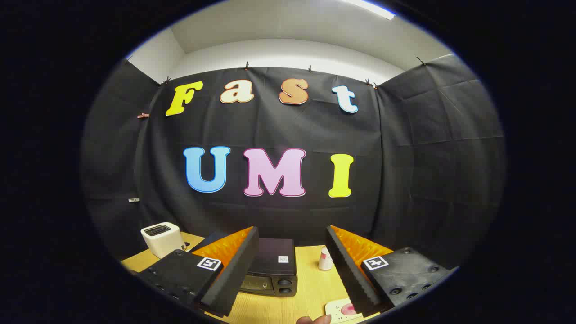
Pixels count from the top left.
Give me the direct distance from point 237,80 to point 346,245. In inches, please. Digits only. 45
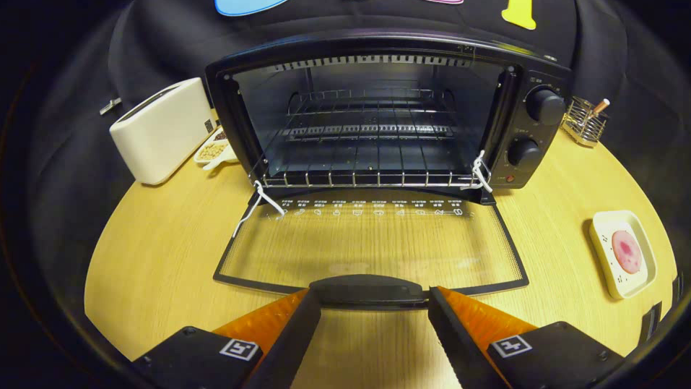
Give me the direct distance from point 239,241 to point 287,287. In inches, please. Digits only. 4
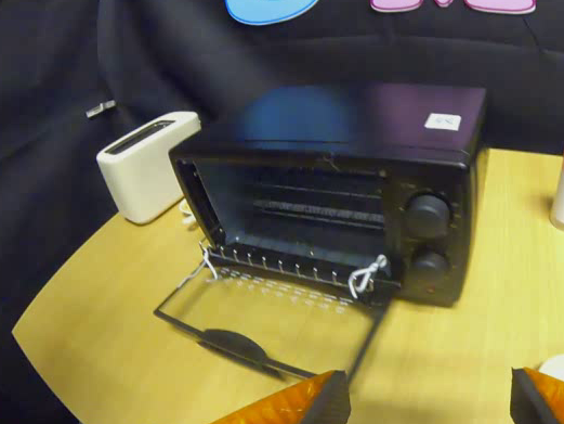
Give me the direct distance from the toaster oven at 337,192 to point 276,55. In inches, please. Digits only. 23
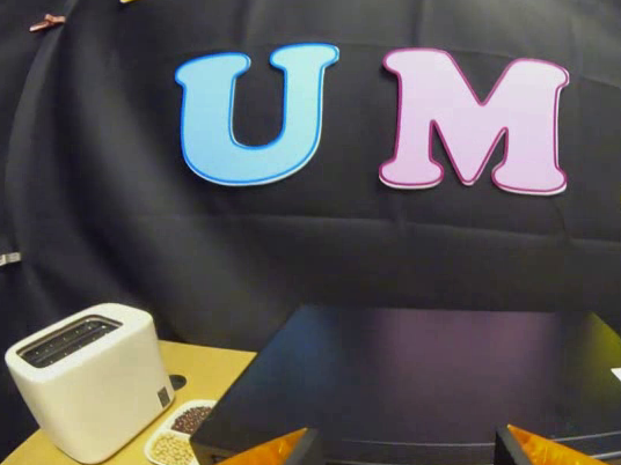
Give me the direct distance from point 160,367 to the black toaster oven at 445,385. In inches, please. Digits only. 16
